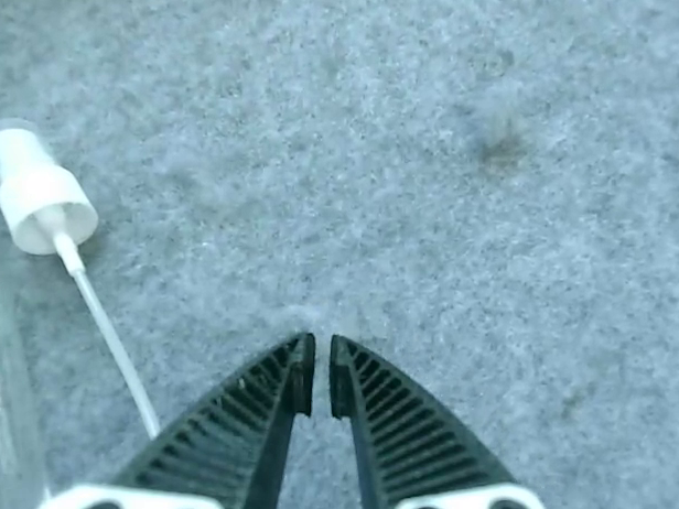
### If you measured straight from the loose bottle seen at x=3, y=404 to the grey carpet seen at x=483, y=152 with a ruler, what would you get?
Somewhere around 16.3 cm.

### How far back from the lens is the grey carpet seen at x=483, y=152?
Estimated at 16.1 cm.

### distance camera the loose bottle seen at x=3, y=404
Roughly 14.4 cm from the viewpoint.

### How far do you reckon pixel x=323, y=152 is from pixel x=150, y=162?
Close to 5.8 cm.

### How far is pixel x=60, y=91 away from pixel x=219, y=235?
My estimate is 8.4 cm.

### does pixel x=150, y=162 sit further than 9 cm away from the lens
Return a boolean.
true

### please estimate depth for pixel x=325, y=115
About 16.9 cm from the camera.

